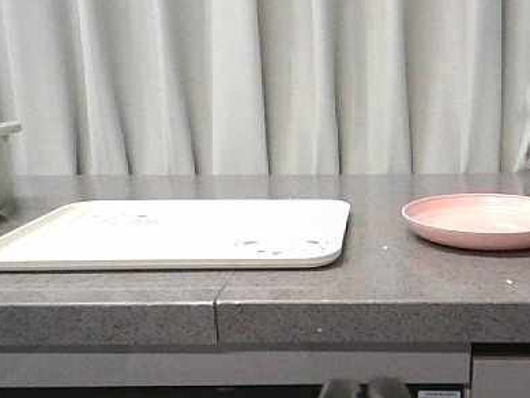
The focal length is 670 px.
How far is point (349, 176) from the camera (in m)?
1.167
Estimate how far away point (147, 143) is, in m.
1.201
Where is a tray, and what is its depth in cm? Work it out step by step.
Pixel: (134, 233)
Opposite edges: (1, 236), (343, 232)
Size in the image = √((343 - 1)² + (236 - 232)²) = 342 px
Actual size ≈ 37.3 cm
Distance from the camera = focal length × actual size / size in the image = 670 × 37.3 / 342 = 73.1 cm
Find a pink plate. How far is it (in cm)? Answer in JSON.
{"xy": [469, 220], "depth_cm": 81.5}
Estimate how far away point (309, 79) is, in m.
1.152
